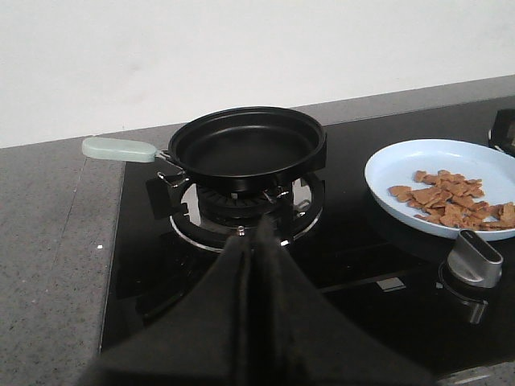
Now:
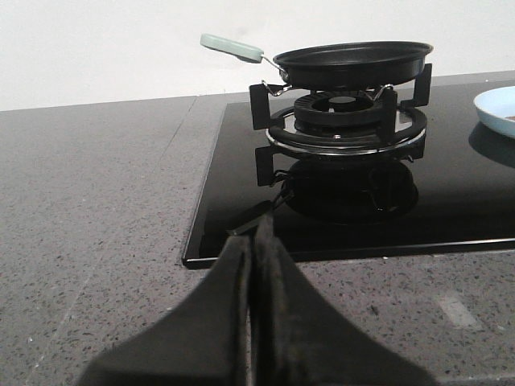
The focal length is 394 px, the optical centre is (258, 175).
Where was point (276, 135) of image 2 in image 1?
[180, 226]
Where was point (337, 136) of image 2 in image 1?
[240, 228]
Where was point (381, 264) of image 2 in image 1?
out of view
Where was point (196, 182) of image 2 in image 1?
[96, 309]
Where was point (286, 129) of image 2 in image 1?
[189, 214]
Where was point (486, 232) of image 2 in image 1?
hidden
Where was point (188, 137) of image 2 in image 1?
[85, 221]
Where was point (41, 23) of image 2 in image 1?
out of view
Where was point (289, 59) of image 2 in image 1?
[186, 134]
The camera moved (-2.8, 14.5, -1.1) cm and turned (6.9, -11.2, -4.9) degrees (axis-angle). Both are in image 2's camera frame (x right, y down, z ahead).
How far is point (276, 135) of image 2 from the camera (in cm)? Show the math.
In image 1: (180, 226)
Lens distortion: small
With the camera's turn undone = (180, 226) rotated by (-6.9, 11.2, 4.9) degrees = (251, 270)
Disparity in y = 270 - 135 = 135 px
Pixels from centre = 270 - 175 = 95 px
Depth = (focal length * move down - pixels from centre * move ahead) / disparity = (394 * 14.5 - 95 * (-1.1)) / 135 = (5713 - (-104.5)) / 135 = 5817.5 / 135 = 43.1 cm
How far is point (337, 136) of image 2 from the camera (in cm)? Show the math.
In image 1: (240, 228)
Lens distortion: small
With the camera's turn undone = (240, 228) rotated by (-6.9, 11.2, 4.9) degrees = (311, 280)
Disparity in y = 280 - 136 = 144 px
Pixels from centre = 280 - 175 = 105 px
Depth = (focal length * move down - pixels from centre * move ahead) / disparity = (394 * 14.5 - 105 * (-1.1)) / 144 = (5713 - (-115.5)) / 144 = 5828.5 / 144 = 40.5 cm
